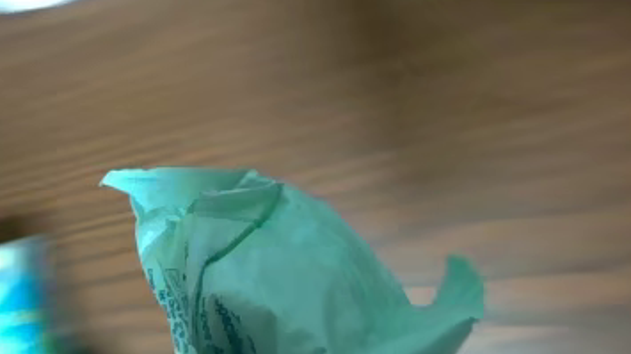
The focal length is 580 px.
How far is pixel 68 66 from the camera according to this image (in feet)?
0.917

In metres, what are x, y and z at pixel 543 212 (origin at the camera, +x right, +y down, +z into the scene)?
(0.093, 0.015, 0.244)

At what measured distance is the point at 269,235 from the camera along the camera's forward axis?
0.089 metres

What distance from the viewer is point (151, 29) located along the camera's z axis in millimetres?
272

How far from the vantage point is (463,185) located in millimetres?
249

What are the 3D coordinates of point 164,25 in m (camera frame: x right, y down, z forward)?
(-0.073, -0.072, 0.271)

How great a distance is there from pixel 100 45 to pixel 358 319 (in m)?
0.240

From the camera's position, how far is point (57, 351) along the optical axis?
0.265 meters

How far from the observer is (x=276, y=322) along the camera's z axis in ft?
0.250

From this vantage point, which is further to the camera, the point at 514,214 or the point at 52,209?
the point at 52,209

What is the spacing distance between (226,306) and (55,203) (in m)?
0.235

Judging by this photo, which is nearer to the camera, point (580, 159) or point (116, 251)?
point (580, 159)

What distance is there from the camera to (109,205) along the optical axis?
0.277m

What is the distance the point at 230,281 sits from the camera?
0.267 ft

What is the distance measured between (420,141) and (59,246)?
183 mm

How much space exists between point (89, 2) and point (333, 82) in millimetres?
128

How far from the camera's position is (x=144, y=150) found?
10.77 inches

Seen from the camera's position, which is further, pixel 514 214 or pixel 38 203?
pixel 38 203

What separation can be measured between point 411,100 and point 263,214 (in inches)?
6.77

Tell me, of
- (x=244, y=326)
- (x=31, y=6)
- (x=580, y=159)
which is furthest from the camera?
(x=31, y=6)

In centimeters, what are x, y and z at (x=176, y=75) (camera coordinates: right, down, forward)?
(-6.6, -4.8, 27.0)

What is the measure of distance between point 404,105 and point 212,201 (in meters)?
0.173

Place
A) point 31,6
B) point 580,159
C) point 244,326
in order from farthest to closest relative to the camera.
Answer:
point 31,6
point 580,159
point 244,326
